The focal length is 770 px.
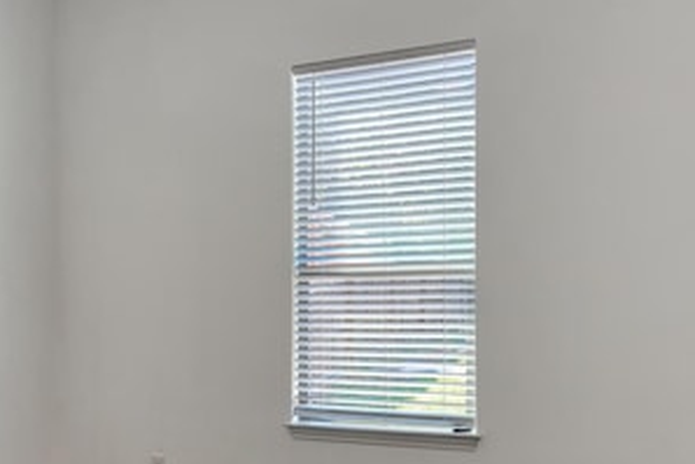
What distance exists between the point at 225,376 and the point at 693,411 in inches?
80.5

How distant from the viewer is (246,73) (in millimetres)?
3824

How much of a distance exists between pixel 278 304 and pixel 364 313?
0.43 meters

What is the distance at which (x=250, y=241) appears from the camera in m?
3.74

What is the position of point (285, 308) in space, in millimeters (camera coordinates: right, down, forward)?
(-306, 376, 3664)

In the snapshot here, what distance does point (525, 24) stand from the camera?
3.41 m

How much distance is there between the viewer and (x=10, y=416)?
3723mm

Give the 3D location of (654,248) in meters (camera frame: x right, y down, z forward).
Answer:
(1.19, 0.08, 3.18)

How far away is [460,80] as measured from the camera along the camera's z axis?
351cm

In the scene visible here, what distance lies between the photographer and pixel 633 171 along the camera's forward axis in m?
3.23

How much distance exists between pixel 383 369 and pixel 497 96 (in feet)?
4.22

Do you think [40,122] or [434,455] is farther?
[40,122]

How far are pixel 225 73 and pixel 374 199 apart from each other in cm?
101

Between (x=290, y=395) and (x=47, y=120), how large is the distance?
2.04 metres

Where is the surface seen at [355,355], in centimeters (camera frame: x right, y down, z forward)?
(3, 58, 357)

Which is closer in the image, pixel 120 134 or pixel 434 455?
pixel 434 455

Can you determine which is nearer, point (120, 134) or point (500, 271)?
point (500, 271)

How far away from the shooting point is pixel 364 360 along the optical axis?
3.56 metres

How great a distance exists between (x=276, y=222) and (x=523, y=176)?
1145mm

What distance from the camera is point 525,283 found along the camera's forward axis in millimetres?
3316

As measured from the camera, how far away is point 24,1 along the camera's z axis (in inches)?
159
